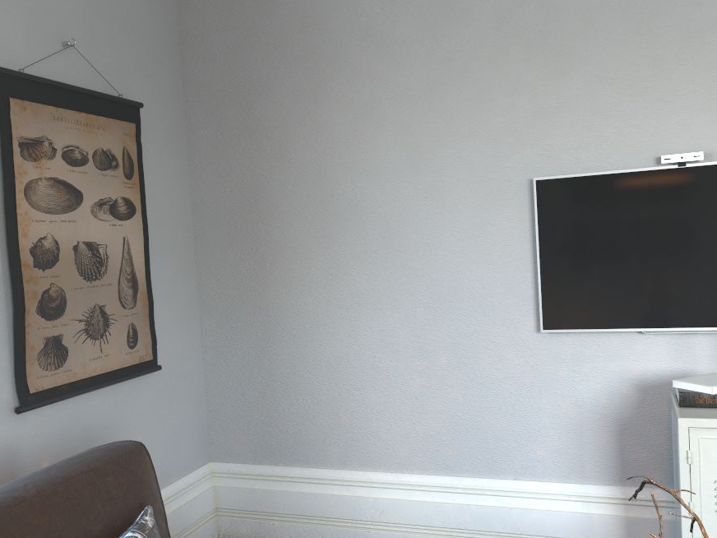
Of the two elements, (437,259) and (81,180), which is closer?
(81,180)

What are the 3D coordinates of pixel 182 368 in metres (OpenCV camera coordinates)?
(-0.81, 0.45, 3.32)

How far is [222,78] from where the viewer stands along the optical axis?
335 centimetres

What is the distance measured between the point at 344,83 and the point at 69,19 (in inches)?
44.1

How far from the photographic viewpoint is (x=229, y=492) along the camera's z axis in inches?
134

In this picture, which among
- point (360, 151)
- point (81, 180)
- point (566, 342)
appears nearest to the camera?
point (81, 180)

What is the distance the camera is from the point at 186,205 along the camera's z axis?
3.41m

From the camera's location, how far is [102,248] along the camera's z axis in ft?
9.12

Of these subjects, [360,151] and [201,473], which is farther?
[201,473]

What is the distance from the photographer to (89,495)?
184 cm

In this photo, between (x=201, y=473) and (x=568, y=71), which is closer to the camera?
(x=568, y=71)

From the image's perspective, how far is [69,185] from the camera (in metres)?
2.63

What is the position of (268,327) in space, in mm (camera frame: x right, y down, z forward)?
(-415, 271, 3344)

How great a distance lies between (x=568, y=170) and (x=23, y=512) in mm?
2207

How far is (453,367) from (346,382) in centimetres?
49

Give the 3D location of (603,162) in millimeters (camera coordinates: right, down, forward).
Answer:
(936, -406, 2817)

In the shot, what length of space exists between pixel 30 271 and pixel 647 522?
2431 millimetres

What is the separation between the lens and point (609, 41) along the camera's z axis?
279 cm

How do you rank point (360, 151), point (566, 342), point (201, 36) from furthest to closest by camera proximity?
point (201, 36) > point (360, 151) > point (566, 342)

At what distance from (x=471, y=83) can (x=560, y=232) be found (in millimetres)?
700

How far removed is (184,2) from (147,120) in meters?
0.65

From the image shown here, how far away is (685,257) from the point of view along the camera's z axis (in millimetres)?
2702

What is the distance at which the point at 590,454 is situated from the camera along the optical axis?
2.89 m
